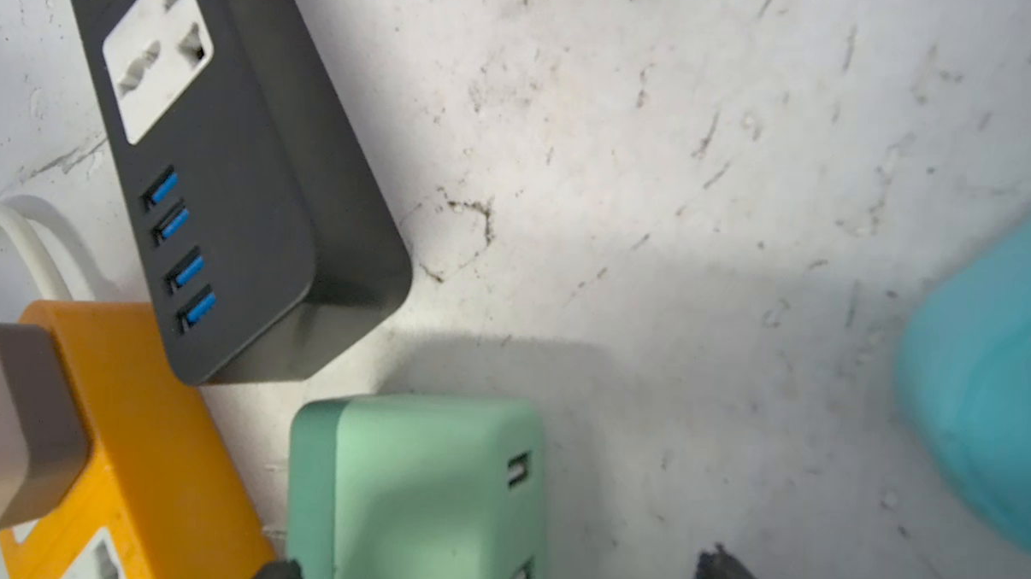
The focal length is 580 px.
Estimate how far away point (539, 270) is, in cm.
12.4
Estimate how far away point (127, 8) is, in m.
0.151
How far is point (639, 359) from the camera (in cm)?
11.2
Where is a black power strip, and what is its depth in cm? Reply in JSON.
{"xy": [276, 261], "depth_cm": 11.6}
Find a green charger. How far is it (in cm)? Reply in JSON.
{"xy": [419, 475], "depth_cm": 10.2}
